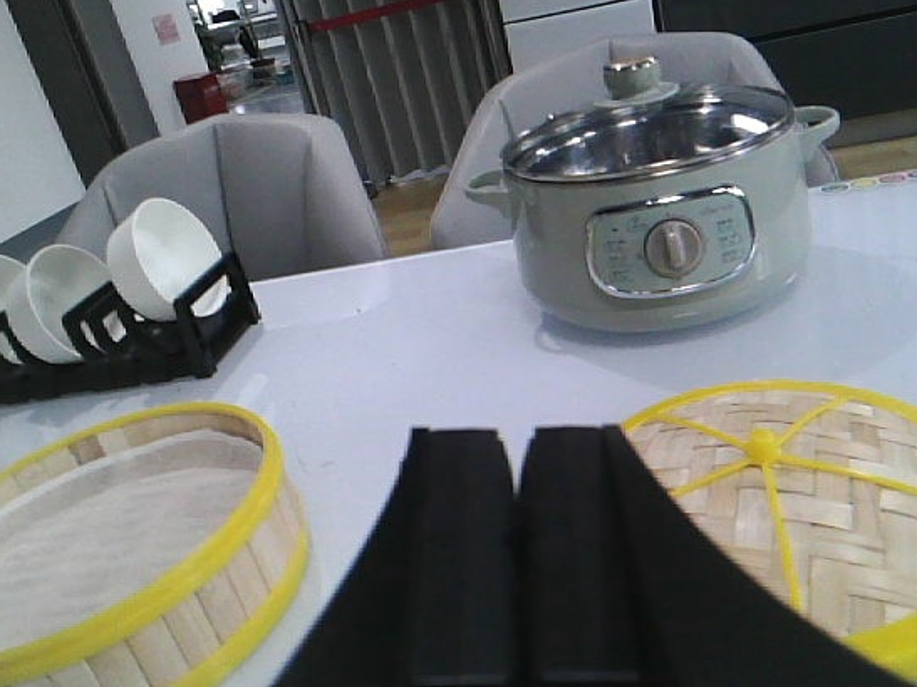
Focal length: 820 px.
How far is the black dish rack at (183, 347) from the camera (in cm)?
79.5
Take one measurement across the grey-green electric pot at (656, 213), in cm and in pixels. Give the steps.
Real span ≈ 17.7 cm
Edge pixels: (641, 102), (690, 323)
Span in the image = √((690 − 641)² + (323 − 102)²) = 226 px
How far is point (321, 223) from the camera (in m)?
1.026
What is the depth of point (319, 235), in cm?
103.0
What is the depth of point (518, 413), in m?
0.585
